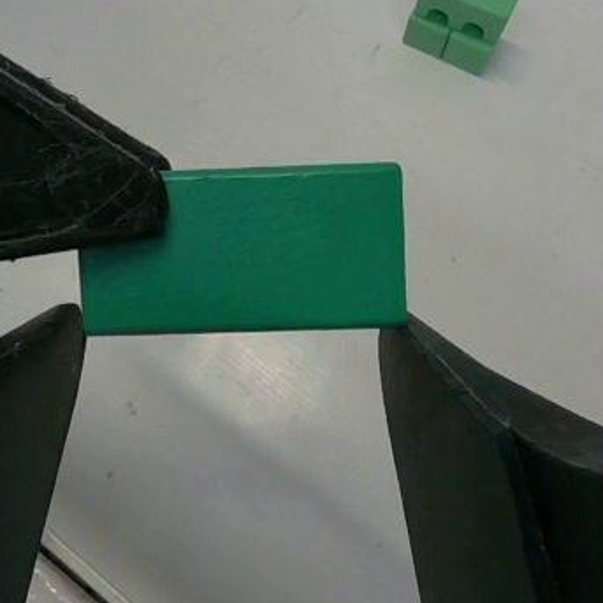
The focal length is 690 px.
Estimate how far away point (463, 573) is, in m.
0.09
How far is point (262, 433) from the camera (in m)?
0.42
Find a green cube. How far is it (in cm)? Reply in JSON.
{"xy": [463, 13], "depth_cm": 44.6}
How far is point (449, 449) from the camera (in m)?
0.10
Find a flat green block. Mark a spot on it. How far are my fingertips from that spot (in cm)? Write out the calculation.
Where the fingertips would meet: at (227, 324), depth ≈ 14.9 cm
Flat green block: at (239, 250), depth ≈ 12.4 cm
Ahead = object depth − fingertip depth = 12.4 − 14.9 = -2.5 cm
Right of the fingertips ≈ 0.3 cm
Down from the fingertips ≈ -1.6 cm
Straight-line distance = √(ahead² + right² + down²) = √((-2.5)² + 0.3² + (-1.6)²) = 3.0 cm
